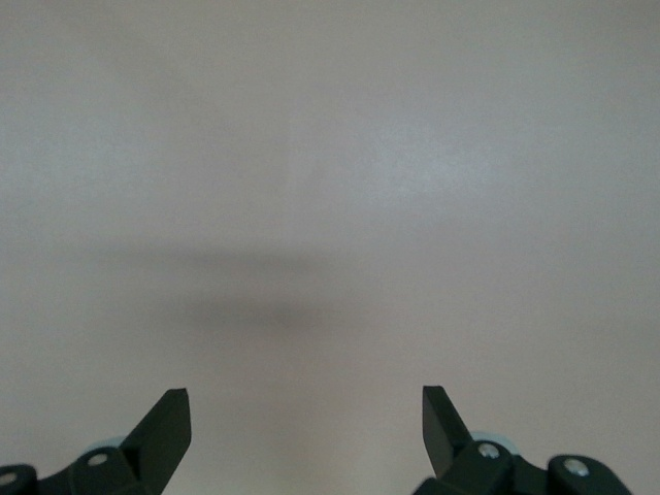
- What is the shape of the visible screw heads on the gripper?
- Round
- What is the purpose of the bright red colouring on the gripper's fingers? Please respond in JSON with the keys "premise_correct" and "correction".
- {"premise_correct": false, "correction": "The gripper's fingers are black, not bright red."}
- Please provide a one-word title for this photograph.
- Emptiness
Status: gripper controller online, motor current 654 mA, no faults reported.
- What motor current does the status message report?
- 654 mA
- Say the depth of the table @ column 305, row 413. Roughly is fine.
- 62 cm.
